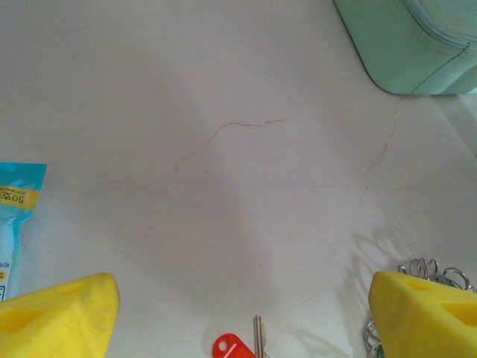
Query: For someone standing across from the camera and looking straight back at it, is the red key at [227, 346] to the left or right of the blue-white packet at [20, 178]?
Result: Left
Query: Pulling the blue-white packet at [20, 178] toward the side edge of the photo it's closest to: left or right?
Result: Left
